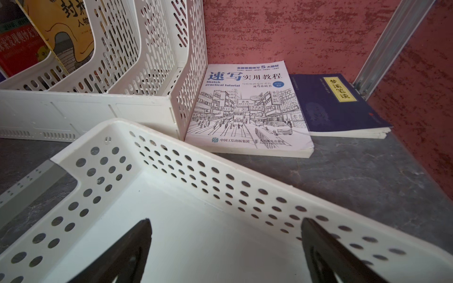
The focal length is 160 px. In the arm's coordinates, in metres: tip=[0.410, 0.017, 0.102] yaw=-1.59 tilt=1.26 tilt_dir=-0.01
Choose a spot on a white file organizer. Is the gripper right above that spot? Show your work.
White file organizer: at (225, 215)
Going straight down, the gripper lands at: (227, 261)
Offset right in the image ≈ -0.002 m
Offset up in the image ≈ 0.040 m
Image right, in the arm's axes = (cos(yaw), sin(yaw)) = (cos(-1.59), sin(-1.59)) = (-0.019, -1.000)
Image up, in the arm's axes = (-sin(yaw), cos(yaw)) = (1.000, -0.019)
Move = offset right · image right + offset up · image up = -0.002 · (-0.019, -1.000) + 0.040 · (1.000, -0.019) = (0.040, 0.001) m
New position = tip + move = (0.410, 0.017) + (0.040, 0.001) = (0.450, 0.018) m
Distance to move = √(0.040² + 0.001²) = 0.040 m
Lined up (within 0.02 m)? 0.040 ≥ 0.02, so no
